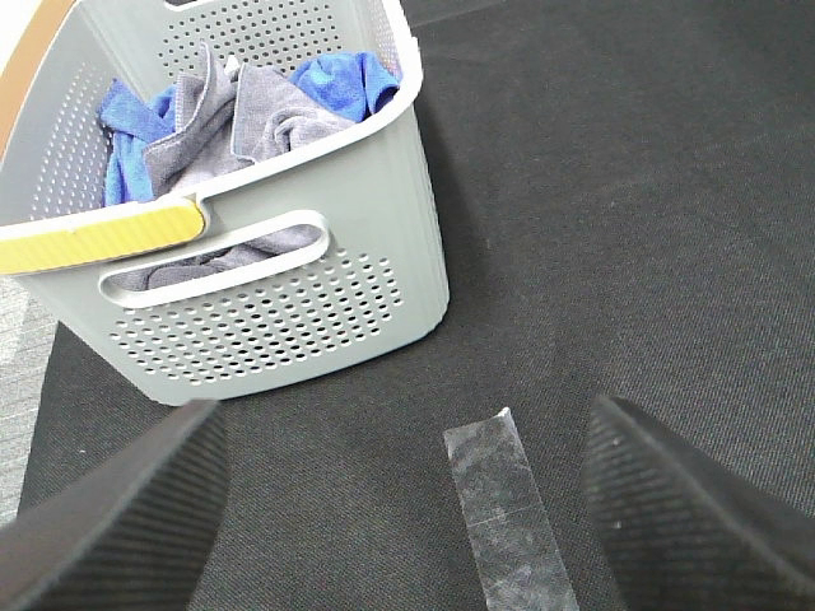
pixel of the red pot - no red pot in this image
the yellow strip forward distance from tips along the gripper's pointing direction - 0.18 m
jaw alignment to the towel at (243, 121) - left 0.11 m; up 0.02 m
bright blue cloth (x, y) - (338, 77)
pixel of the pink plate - pink plate not visible
